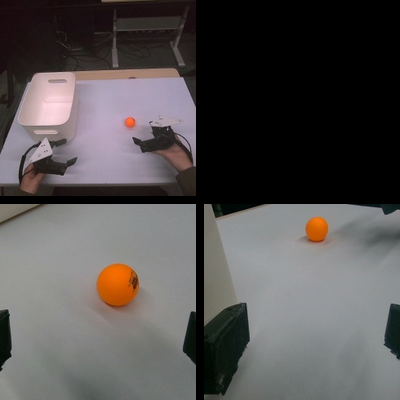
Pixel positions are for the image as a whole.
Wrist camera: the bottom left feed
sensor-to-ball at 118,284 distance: 16 cm
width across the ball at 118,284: 4 cm
